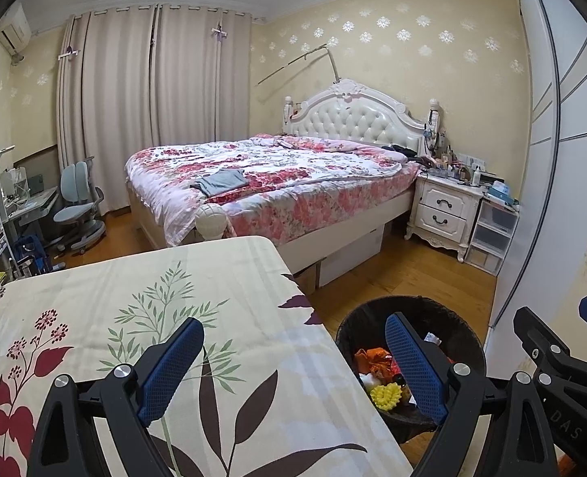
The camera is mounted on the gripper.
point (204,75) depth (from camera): 248.1 cm.
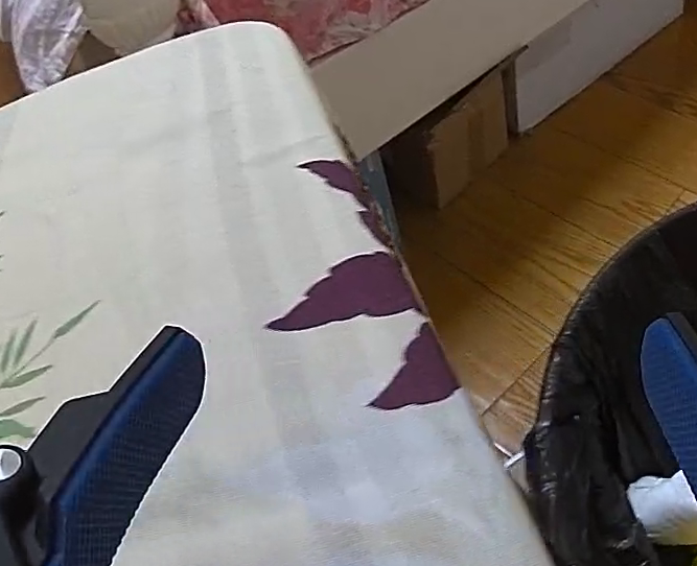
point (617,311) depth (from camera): 27.1 cm.
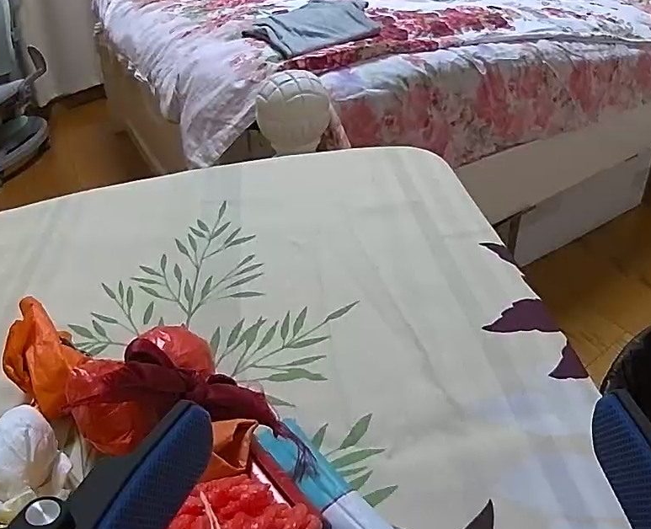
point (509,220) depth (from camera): 112.3 cm.
